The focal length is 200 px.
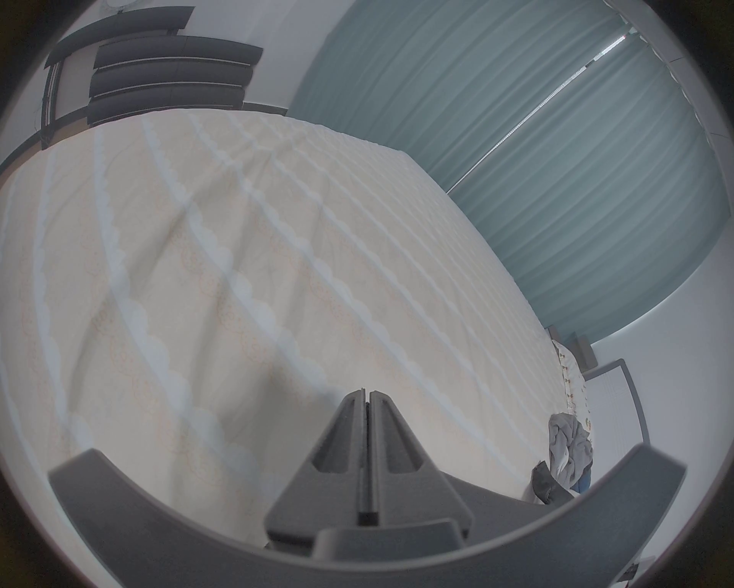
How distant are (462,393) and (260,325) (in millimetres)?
247

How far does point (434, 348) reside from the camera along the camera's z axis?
23.8 cm

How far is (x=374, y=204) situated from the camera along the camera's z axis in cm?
34.3

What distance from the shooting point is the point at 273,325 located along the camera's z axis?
0.461 ft

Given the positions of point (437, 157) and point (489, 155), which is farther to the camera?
point (437, 157)

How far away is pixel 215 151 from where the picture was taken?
18.7 centimetres

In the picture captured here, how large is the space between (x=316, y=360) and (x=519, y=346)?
0.579 meters

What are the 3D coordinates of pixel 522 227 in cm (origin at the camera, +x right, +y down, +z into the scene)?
(99.4, -42.0, 101.9)

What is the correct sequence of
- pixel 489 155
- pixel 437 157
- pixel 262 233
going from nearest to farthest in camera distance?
pixel 262 233 → pixel 489 155 → pixel 437 157

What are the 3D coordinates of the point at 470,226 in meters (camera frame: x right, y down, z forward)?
(0.510, -0.328, 0.872)

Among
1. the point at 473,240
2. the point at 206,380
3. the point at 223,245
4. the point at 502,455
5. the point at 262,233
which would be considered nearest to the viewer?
the point at 206,380

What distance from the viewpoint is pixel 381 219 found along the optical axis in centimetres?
32.7

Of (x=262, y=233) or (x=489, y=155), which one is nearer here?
(x=262, y=233)

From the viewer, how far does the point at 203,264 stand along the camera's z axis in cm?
12.7

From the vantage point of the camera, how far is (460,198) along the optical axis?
1149 mm

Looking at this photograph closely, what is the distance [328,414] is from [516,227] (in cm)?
143.6

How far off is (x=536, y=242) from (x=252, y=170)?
4.870 feet

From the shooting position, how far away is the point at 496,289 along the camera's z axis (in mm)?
554

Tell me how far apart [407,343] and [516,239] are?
1.330 m

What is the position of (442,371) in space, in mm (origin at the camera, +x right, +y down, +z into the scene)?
(94, 95, 225)

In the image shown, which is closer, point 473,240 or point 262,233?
point 262,233

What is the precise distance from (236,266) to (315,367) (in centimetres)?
10.2

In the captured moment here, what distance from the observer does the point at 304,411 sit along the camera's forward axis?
124 millimetres
